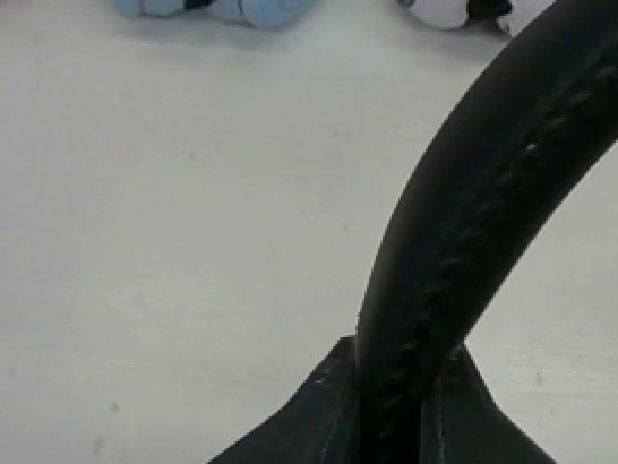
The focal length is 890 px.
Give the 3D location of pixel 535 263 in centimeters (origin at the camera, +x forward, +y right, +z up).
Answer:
(51.7, 13.5, -1.9)

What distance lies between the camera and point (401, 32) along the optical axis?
0.562 metres

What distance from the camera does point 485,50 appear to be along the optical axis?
557 millimetres

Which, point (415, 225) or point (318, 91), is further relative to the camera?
point (318, 91)

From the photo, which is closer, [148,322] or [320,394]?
[320,394]

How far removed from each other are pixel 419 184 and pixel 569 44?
0.084 feet

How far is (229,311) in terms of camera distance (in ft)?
1.698

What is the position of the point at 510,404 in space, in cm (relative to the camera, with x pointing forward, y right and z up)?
(49.5, 11.5, -9.9)

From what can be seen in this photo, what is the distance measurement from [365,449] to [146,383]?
407 millimetres

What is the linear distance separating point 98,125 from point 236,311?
0.465ft

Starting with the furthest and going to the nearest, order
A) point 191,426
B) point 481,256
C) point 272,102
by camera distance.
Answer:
point 272,102 → point 191,426 → point 481,256

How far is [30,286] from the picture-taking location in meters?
0.527

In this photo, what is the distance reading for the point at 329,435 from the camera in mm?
100

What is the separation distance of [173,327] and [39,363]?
75 millimetres

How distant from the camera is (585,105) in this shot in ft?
0.326

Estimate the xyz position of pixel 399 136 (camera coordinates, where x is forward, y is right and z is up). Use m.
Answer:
(0.543, 0.056, 0.058)

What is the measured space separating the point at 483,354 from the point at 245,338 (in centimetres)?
13.7

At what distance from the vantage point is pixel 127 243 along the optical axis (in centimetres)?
53.1

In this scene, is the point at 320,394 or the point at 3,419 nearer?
the point at 320,394

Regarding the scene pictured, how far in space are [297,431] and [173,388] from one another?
1.366 feet

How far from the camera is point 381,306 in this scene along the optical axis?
0.374 feet

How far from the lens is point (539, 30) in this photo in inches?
4.19

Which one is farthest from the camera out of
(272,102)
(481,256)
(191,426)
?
(272,102)
